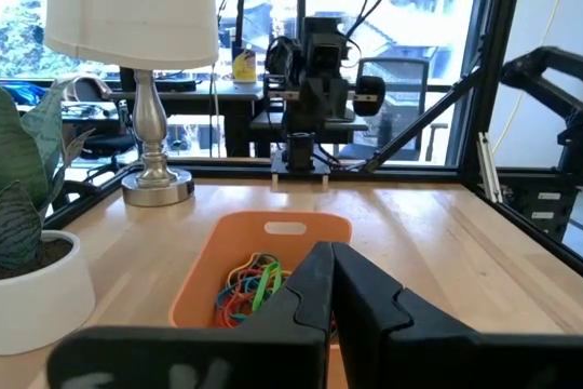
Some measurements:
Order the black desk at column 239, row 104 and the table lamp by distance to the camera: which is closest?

table lamp

